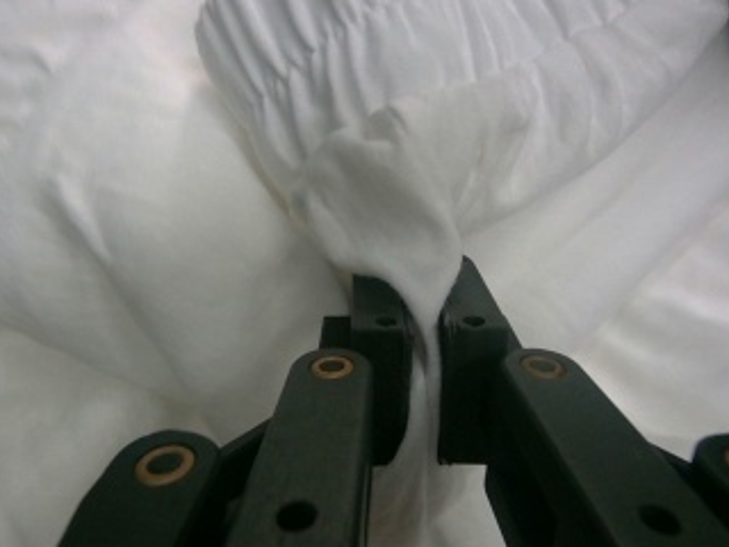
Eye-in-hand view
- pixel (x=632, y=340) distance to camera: 14 centimeters
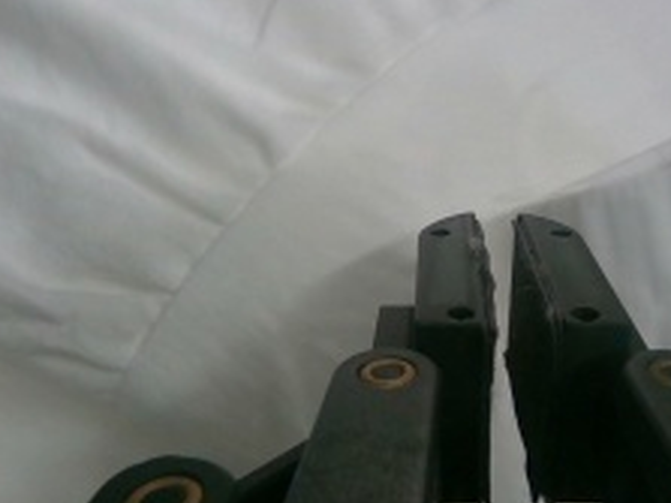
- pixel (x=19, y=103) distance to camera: 18 centimeters
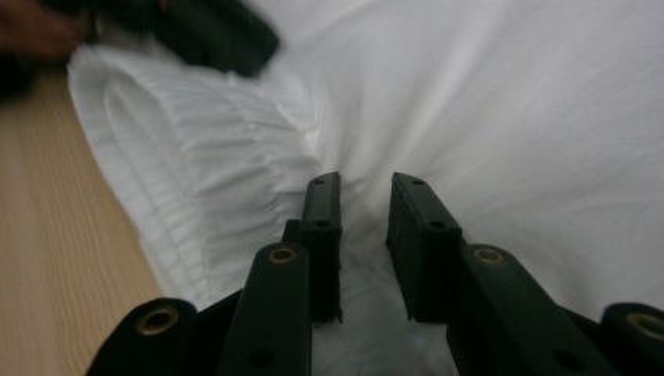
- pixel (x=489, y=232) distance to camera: 13 centimeters
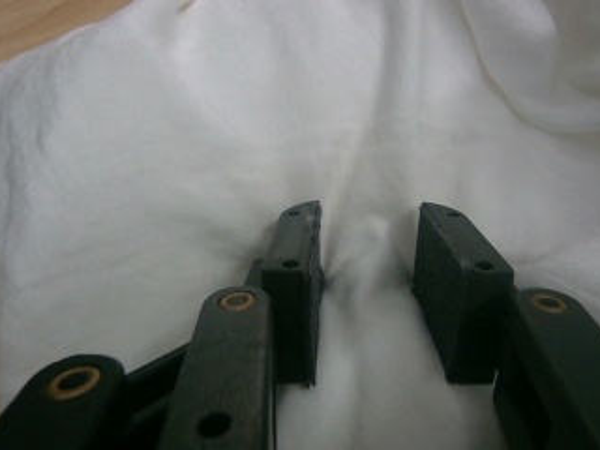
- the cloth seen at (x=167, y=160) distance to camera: 17 centimeters
